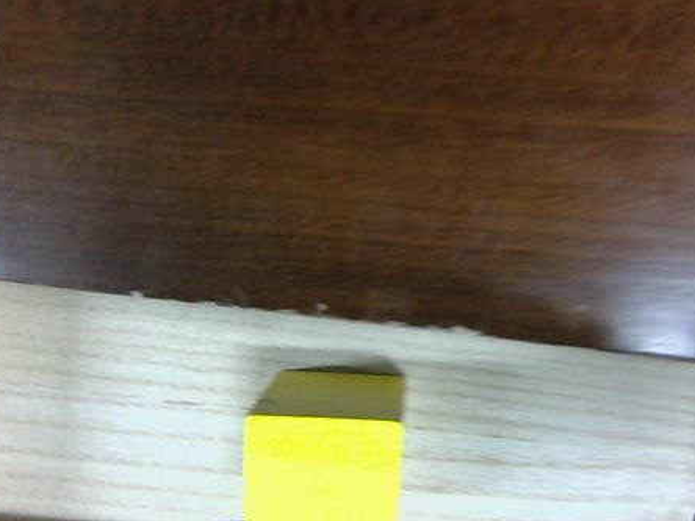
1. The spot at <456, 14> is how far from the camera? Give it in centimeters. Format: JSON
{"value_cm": 21.0}
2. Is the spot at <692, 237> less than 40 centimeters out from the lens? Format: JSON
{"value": true}
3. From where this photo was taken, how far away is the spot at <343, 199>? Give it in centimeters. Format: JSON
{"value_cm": 21.7}
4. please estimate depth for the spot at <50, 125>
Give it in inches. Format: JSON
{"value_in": 8.8}
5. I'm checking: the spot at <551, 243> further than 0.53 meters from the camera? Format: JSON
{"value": false}
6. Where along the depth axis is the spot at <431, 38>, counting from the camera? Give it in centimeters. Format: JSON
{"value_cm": 21.1}
